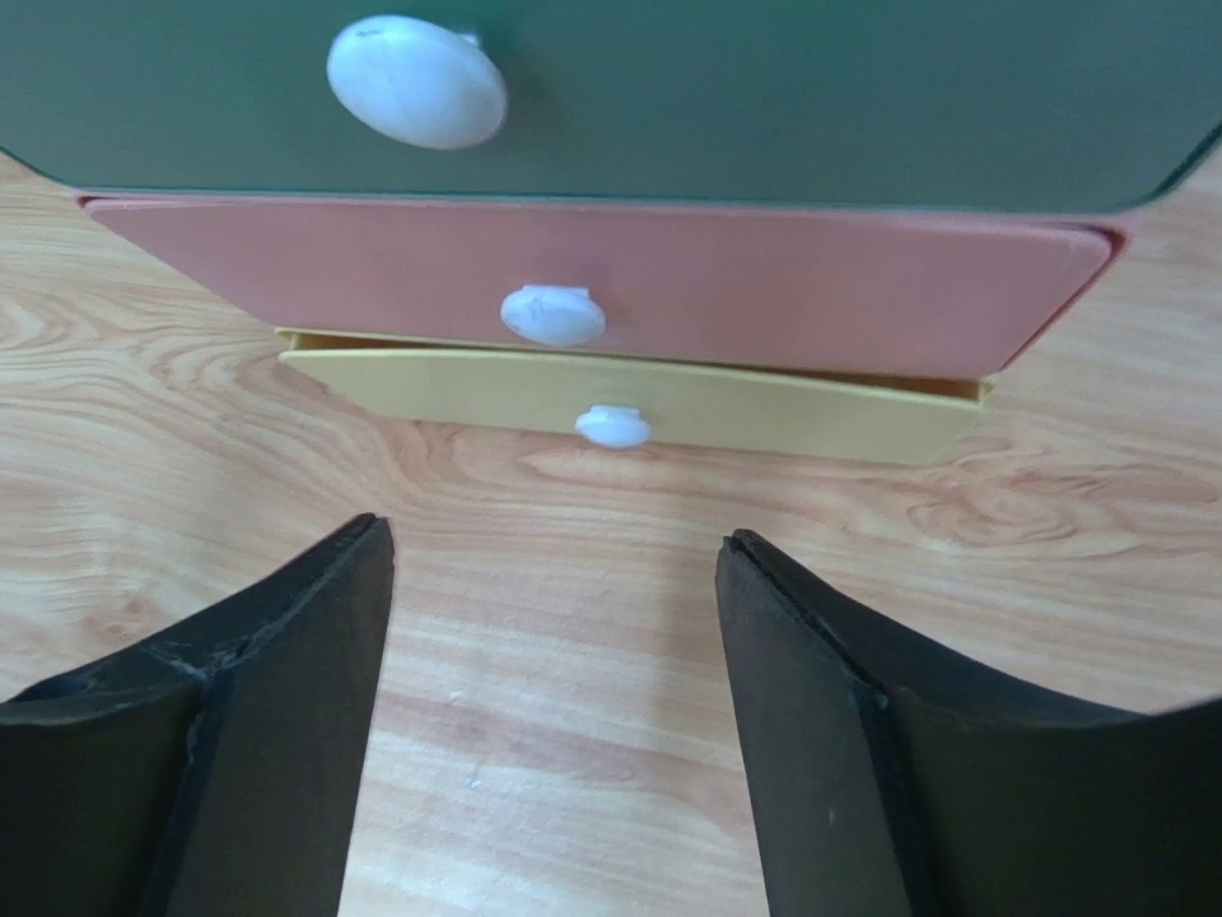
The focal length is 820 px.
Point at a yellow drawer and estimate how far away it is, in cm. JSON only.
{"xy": [749, 405], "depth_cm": 21.4}
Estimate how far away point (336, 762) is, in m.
0.12
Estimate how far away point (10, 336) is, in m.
0.35
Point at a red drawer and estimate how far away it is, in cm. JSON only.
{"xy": [749, 287], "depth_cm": 14.8}
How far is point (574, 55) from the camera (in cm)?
9.6
